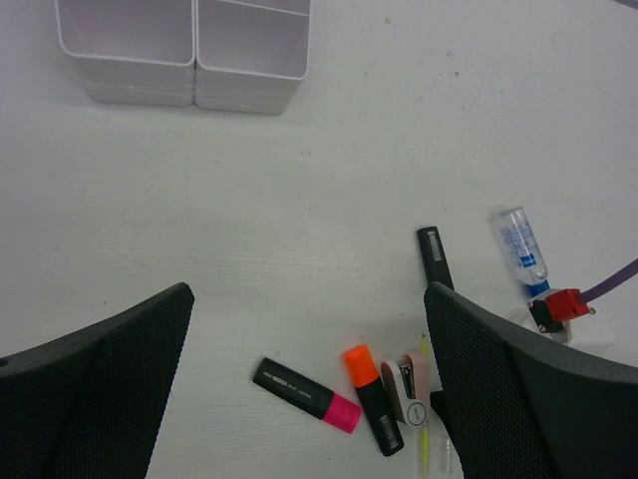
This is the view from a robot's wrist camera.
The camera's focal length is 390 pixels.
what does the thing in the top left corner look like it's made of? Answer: it looks like it's made of white plastic.
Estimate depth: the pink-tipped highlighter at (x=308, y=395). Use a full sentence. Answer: The image puts the pink-tipped highlighter at (x=308, y=395) at a depth of 34.8 centimetres.
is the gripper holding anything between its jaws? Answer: no, nothing
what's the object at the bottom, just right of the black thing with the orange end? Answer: looks like a small stapler
